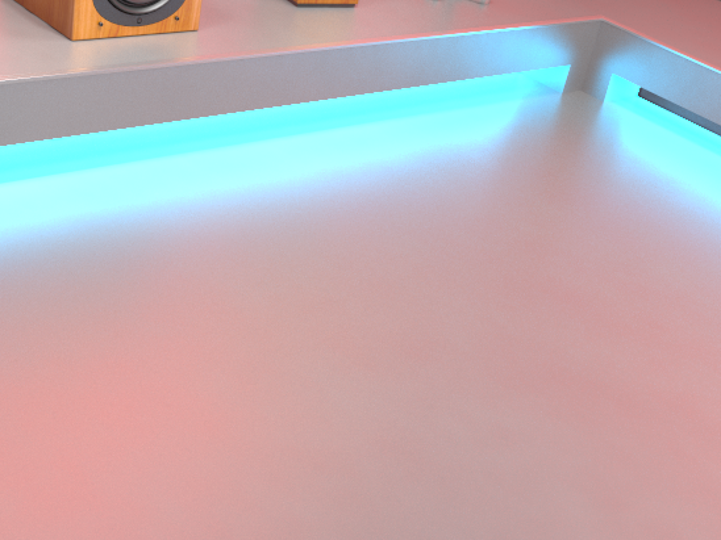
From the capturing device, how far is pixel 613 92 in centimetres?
389

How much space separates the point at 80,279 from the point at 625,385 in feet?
3.65

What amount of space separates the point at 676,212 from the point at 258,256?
1274mm

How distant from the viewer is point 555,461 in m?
2.08

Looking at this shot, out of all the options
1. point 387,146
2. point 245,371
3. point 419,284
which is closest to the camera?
point 245,371

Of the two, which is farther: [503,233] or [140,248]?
[503,233]

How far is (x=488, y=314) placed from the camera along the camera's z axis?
8.20ft

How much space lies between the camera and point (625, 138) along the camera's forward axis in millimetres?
3617

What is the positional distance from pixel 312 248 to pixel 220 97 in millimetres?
525

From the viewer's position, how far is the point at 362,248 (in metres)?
2.65

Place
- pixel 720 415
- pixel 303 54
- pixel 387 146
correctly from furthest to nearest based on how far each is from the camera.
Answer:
1. pixel 387 146
2. pixel 303 54
3. pixel 720 415

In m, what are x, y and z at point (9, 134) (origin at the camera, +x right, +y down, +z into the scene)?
(-0.76, -0.29, 2.53)

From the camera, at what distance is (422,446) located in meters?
2.05

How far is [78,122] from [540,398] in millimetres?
1203

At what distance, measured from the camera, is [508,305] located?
2.55m

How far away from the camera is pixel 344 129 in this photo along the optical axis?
325 cm

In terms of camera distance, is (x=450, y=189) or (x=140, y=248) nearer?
(x=140, y=248)

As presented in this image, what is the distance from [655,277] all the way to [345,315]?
86 centimetres

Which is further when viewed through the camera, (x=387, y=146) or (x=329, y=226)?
(x=387, y=146)

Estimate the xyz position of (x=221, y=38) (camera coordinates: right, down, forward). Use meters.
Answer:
(-0.35, -0.58, 2.95)

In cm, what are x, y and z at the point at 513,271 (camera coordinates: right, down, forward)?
(35, 0, 270)

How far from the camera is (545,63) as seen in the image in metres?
3.73

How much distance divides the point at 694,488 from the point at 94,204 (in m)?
1.40
